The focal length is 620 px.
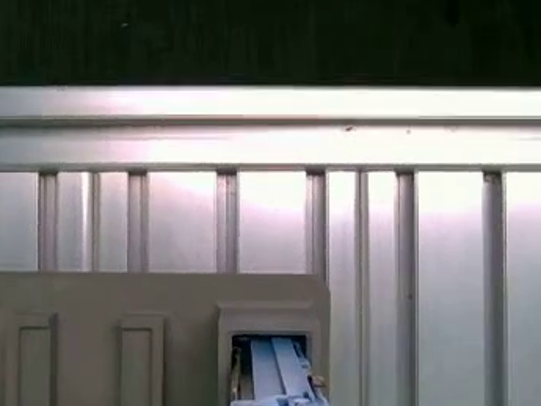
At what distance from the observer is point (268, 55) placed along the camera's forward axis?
3.629 ft

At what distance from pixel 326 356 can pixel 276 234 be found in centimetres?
5.7

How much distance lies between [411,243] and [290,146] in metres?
0.069

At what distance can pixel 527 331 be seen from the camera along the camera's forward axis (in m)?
0.280

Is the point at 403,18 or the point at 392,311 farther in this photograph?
the point at 403,18

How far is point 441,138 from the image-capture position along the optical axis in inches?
11.07

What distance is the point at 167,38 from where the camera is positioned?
3.589 feet

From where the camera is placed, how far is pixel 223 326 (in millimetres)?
227

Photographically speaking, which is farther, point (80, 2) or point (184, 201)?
point (80, 2)

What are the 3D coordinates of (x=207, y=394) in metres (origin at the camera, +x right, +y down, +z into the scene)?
(-0.027, 0.081, 0.261)

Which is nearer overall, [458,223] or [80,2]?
[458,223]

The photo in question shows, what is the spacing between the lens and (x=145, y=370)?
10.08 inches

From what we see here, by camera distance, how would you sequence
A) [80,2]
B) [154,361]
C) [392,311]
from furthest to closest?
1. [80,2]
2. [392,311]
3. [154,361]

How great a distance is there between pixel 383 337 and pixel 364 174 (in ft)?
0.239

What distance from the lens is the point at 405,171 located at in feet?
0.923

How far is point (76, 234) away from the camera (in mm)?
270

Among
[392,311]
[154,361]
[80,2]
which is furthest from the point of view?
[80,2]

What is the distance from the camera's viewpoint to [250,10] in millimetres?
1104

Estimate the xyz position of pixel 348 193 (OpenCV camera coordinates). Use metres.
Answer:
(0.035, -0.004, 0.278)

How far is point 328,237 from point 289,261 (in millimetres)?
20

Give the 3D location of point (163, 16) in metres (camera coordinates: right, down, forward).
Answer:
(-0.190, -0.331, 1.094)

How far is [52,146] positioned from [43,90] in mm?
25

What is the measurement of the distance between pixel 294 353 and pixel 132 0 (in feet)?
3.298
